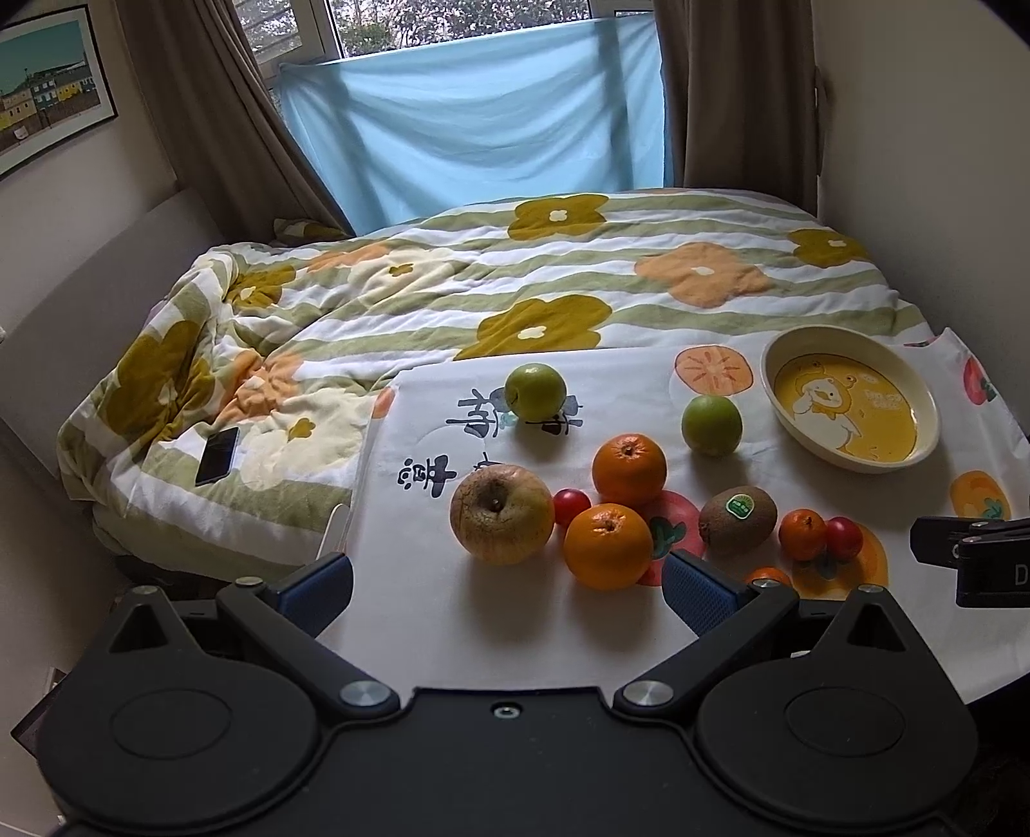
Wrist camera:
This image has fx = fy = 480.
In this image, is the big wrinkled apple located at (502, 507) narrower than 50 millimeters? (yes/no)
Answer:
no
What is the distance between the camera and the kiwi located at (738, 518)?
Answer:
30.2 centimeters
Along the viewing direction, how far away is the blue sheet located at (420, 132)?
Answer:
138.2 centimeters
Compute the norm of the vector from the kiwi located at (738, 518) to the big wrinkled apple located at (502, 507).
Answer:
16.5 centimeters
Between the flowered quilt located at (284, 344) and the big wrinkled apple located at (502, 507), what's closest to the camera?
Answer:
the big wrinkled apple
